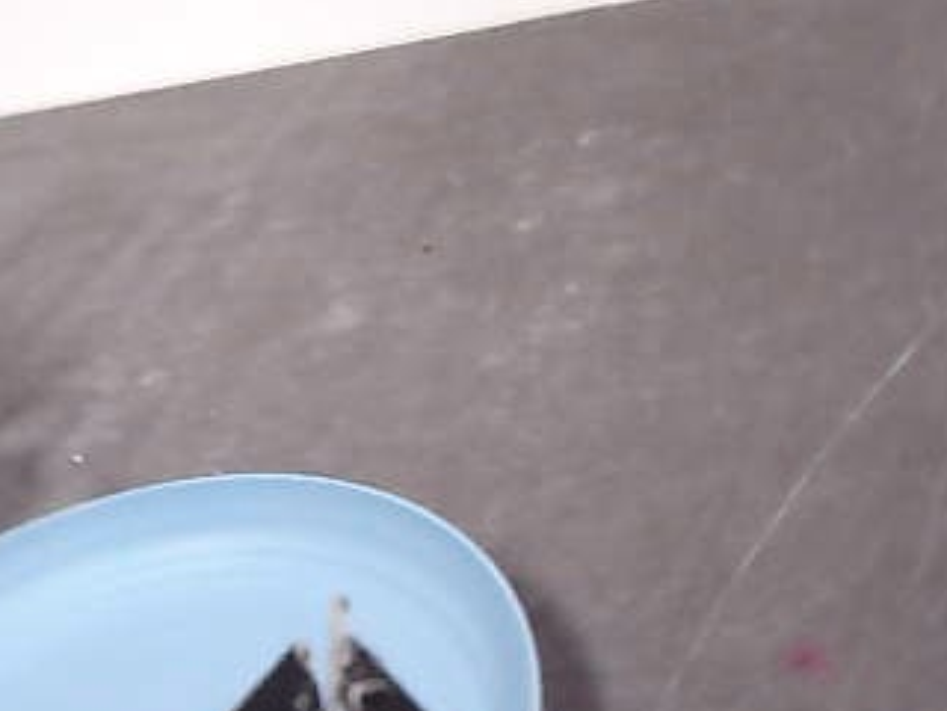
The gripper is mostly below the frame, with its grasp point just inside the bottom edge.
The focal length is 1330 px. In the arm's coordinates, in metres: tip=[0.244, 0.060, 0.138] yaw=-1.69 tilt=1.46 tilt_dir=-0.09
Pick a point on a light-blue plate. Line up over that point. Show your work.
Light-blue plate: pixel (25, 691)
Going straight down, the gripper lands: below the picture
Gap right in the picture ≈ -0.108 m
Gap up in the picture ≈ 0.169 m
Picture right, in the arm's axes = (cos(yaw), sin(yaw)) = (cos(-1.69), sin(-1.69)) = (-0.119, -0.993)
Picture up, in the arm's axes = (-sin(yaw), cos(yaw)) = (0.993, -0.119)
Move = gap right × picture right + gap up × picture up = -0.108 × (-0.119, -0.993) + 0.169 × (0.993, -0.119) = (0.181, 0.087) m
New position = tip + move = (0.244, 0.060) + (0.181, 0.087) = (0.425, 0.147) m
Distance to move = √(0.181² + 0.087²) = 0.201 m
Lined up already (within 0.02 m)? 0.201 ≥ 0.02, so no
